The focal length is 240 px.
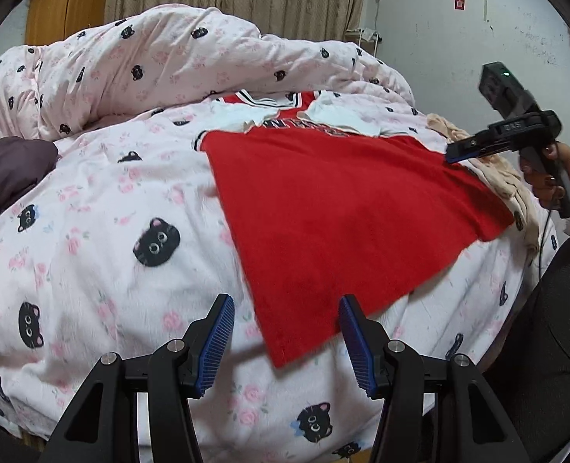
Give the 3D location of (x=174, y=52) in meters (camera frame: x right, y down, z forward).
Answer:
(-0.203, -0.333, 0.311)

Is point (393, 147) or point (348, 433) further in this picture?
point (393, 147)

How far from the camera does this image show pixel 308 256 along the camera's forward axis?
0.434 ft

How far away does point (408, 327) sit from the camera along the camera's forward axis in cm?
13.9

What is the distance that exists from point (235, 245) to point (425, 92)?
1.849 metres

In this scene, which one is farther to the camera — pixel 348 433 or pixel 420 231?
pixel 420 231

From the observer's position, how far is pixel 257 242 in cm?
12.9

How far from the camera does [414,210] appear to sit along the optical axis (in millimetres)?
172

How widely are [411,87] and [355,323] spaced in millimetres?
1973

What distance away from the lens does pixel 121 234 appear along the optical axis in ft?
0.404

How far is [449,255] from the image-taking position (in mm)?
160

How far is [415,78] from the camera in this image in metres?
1.309

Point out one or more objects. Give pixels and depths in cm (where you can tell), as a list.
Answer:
- white wall (456,55)
- pink cat-print quilt (100,225): 12.6 cm
- red jersey (341,218): 15.3 cm

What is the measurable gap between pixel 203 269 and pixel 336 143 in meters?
0.209

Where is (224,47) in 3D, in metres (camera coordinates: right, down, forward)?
(-0.110, -0.341, 0.333)

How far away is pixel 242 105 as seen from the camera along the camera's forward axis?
353 millimetres

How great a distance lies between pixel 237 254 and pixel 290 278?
32 mm

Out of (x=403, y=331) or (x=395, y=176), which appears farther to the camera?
(x=395, y=176)
